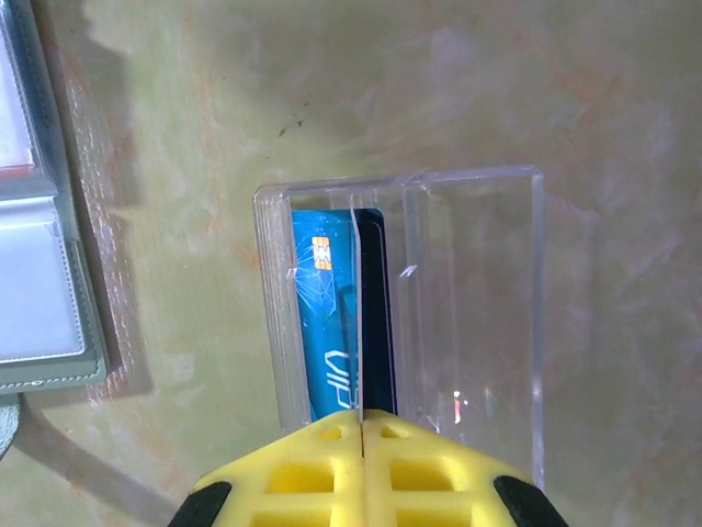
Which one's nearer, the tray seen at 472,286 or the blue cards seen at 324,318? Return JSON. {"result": "blue cards"}
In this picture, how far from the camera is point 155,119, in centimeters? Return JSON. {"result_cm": 16.0}
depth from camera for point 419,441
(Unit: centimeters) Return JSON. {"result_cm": 7.4}
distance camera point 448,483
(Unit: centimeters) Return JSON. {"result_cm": 7.0}
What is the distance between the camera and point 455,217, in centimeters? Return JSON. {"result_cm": 16.9}
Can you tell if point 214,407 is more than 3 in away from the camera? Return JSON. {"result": true}
